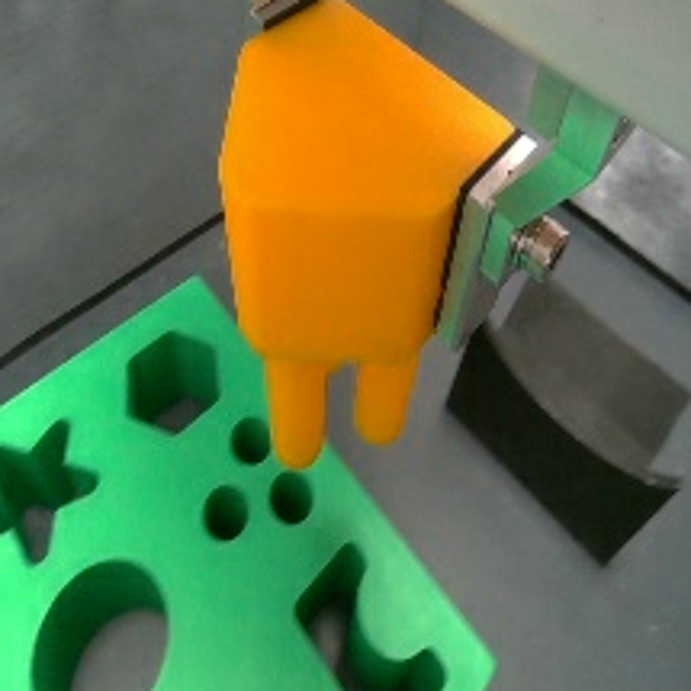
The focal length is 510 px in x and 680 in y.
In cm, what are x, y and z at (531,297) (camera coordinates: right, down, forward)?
(13.8, -2.7, 37.4)

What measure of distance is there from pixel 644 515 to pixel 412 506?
124mm

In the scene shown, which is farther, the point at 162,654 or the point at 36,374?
the point at 36,374

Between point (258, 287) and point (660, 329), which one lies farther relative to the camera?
point (660, 329)

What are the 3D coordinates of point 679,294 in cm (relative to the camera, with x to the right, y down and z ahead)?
(28.7, -3.3, 43.2)

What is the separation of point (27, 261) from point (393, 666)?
0.291 m

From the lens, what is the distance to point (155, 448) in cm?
25.2

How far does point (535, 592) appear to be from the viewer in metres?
0.292

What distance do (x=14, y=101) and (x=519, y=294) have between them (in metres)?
0.361

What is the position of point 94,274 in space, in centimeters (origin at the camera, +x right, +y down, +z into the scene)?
(-17.6, -3.7, 34.8)

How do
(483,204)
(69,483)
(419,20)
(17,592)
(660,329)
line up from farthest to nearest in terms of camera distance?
1. (419,20)
2. (660,329)
3. (69,483)
4. (17,592)
5. (483,204)

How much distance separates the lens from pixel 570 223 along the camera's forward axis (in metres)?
0.463

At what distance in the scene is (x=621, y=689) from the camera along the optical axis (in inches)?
10.73

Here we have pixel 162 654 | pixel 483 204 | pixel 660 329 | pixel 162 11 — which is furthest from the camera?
pixel 660 329

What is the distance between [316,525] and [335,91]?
0.543ft

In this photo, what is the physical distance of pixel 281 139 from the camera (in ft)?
0.362

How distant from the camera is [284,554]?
0.770 ft

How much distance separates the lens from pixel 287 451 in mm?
174

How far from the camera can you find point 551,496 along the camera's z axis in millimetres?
310

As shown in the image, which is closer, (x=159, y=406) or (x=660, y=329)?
(x=159, y=406)

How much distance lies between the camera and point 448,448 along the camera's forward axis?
1.089 feet

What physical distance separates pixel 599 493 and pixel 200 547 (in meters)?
0.214

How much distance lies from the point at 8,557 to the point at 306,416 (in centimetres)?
15.7
